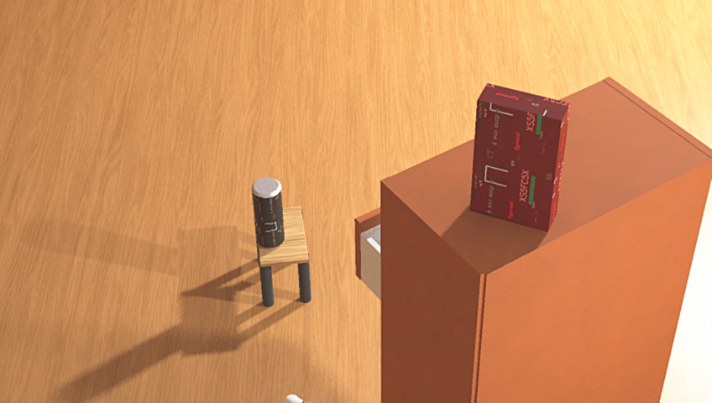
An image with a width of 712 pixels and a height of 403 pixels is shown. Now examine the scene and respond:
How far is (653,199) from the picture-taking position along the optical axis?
1.592 m

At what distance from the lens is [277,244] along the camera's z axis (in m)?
2.292

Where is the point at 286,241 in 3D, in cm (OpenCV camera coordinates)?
(-12.8, 7.4, 231.2)

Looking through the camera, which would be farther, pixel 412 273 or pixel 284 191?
pixel 284 191

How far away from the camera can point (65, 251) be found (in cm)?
246.9

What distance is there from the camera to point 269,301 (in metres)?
2.340

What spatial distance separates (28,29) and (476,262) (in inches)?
74.59

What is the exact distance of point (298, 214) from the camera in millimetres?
2366

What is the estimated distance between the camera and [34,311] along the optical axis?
7.706 feet

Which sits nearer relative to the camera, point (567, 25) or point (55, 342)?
point (55, 342)

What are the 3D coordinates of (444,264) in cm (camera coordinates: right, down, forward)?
(10.9, 7.8, 153.7)

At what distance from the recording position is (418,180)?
1.597m

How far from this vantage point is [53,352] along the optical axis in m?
2.273

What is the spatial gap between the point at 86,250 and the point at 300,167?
0.483 metres

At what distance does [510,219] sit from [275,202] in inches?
30.25

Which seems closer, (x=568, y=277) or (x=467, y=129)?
(x=568, y=277)

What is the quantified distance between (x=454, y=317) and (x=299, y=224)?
816 millimetres
